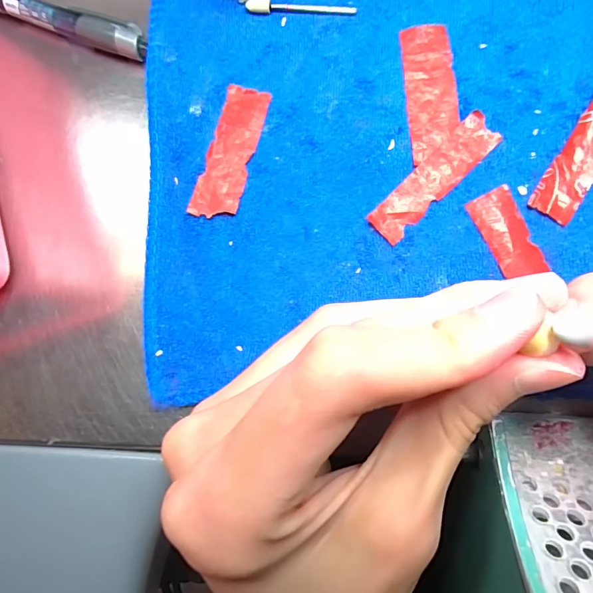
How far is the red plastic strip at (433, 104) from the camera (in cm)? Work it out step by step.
Opposite edges: (413, 27), (425, 158)
Physical span ~ 5.3 cm
Span in the image = sqrt((425 - 413)**2 + (158 - 27)**2) = 132 px
Focal length ~ 400 px
Distance = focal length * physical span / span in the image = 400 * 5.3 / 132 = 16.1 cm
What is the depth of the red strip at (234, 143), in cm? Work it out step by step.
Opposite edges: (251, 89), (208, 218)
Physical span ~ 5.7 cm
Span in the image = sqrt((251 - 208)**2 + (218 - 89)**2) = 136 px
Distance = focal length * physical span / span in the image = 400 * 5.7 / 136 = 16.8 cm
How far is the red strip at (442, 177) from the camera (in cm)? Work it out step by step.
Opposite edges: (378, 233), (486, 127)
Physical span ~ 5.9 cm
Span in the image = sqrt((486 - 378)**2 + (233 - 127)**2) = 151 px
Distance = focal length * physical span / span in the image = 400 * 5.9 / 151 = 15.6 cm
